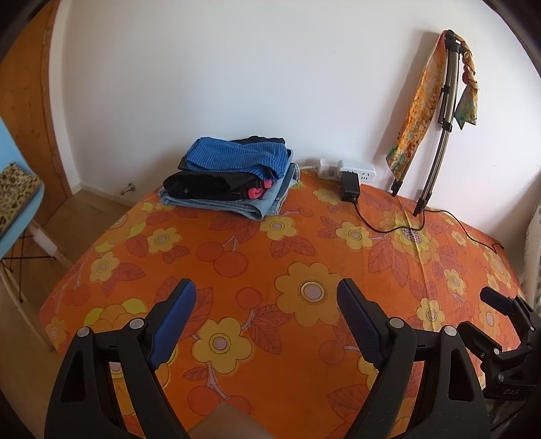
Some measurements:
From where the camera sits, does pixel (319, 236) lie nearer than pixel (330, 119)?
Yes
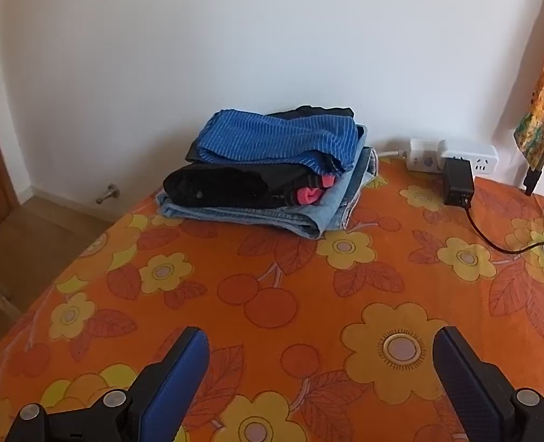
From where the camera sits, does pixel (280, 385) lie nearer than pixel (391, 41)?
Yes
